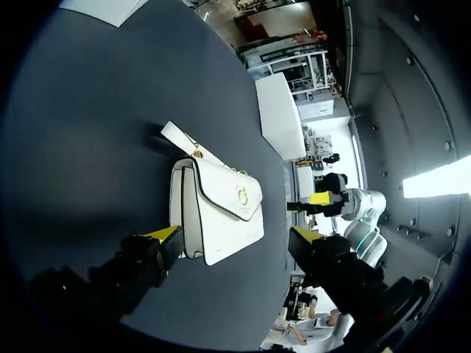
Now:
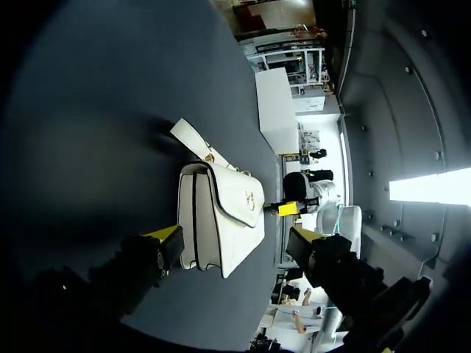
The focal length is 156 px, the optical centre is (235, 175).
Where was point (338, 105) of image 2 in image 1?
[347, 107]
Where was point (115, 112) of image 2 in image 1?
[114, 119]
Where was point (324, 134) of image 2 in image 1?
[336, 138]
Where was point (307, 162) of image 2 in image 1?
[321, 168]
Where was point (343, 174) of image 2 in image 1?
[357, 177]
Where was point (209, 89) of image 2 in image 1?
[203, 97]
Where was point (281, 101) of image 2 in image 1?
[282, 105]
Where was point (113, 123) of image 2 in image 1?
[113, 127]
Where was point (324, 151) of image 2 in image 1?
[337, 155]
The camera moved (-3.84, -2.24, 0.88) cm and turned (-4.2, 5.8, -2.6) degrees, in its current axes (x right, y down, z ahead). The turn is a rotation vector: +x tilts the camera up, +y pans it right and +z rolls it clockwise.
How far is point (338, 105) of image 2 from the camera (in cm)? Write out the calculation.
Match in image 1: (347, 107)
Lens distortion: too large to triangulate
Estimated depth ≈ 438.4 cm
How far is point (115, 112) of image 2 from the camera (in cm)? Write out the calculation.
Match in image 1: (114, 119)
Lens distortion: too large to triangulate
Estimated depth ≈ 10.5 cm
